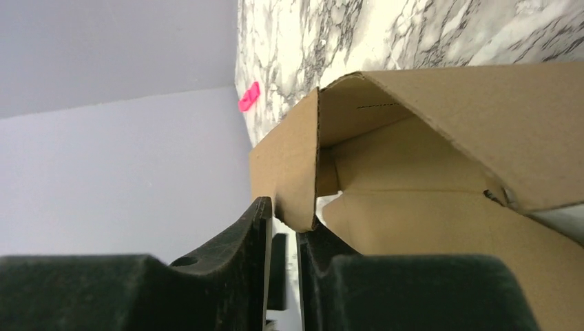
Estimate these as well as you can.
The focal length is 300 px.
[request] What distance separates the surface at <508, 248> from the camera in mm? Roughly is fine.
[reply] Approx. 145 mm
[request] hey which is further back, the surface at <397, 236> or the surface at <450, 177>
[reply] The surface at <397, 236>
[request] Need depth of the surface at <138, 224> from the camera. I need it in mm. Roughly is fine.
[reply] Approx. 669 mm
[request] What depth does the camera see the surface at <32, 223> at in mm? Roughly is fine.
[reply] Approx. 625 mm
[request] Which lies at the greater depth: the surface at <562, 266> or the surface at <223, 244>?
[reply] The surface at <562, 266>
